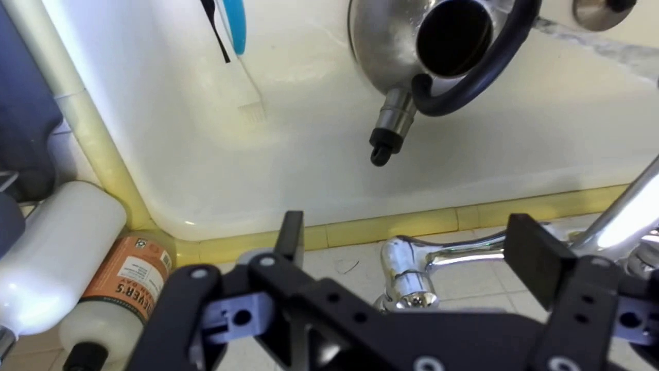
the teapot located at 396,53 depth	39.2 cm
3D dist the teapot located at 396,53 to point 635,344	33.4 cm
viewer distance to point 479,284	37.2 cm
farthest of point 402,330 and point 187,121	Point 187,121
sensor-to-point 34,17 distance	30.3 cm
